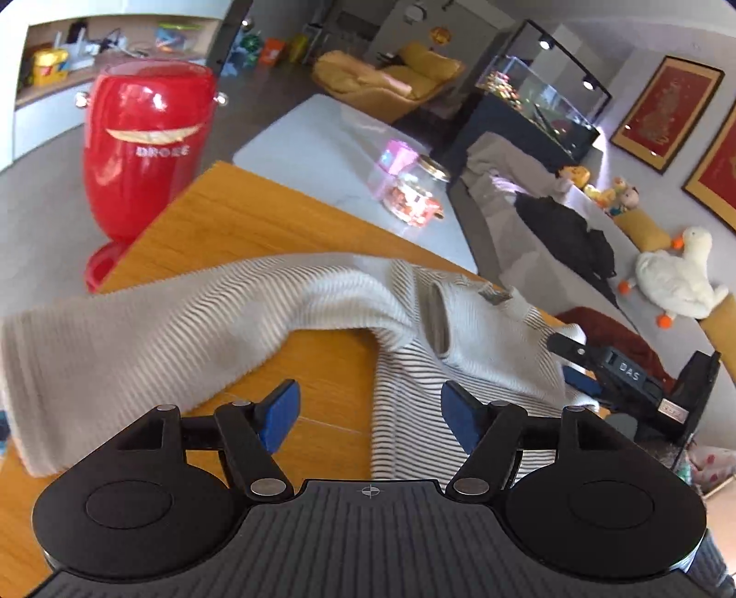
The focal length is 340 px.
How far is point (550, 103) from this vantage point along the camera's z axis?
2.022 meters

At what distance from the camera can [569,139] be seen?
2.186 meters

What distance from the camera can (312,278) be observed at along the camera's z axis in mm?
207

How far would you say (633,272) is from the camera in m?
1.334

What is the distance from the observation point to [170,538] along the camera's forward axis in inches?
1.56

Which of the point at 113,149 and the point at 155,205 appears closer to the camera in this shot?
the point at 113,149

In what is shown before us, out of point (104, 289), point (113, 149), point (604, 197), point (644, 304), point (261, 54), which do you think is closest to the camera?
point (104, 289)

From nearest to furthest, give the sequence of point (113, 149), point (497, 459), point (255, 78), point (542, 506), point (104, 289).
1. point (542, 506)
2. point (497, 459)
3. point (104, 289)
4. point (113, 149)
5. point (255, 78)

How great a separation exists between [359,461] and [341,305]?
0.319 ft

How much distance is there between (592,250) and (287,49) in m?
5.129

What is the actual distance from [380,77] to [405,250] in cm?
202.4

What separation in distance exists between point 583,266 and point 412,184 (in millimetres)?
973

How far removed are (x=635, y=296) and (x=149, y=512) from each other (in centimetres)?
178.5

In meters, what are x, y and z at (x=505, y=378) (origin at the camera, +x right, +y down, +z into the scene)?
(0.119, 0.063, 0.278)

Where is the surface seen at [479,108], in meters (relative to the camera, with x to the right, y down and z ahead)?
(0.760, -1.358, 2.011)

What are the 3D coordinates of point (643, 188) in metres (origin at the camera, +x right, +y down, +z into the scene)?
(1.772, -0.754, 1.596)

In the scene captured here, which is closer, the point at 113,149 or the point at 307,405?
the point at 307,405

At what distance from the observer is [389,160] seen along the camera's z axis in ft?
3.048

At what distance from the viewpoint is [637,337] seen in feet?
2.654

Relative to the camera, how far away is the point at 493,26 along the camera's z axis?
12.918ft

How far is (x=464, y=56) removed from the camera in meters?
4.418

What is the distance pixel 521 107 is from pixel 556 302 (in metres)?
1.833

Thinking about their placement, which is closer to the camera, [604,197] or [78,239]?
[78,239]
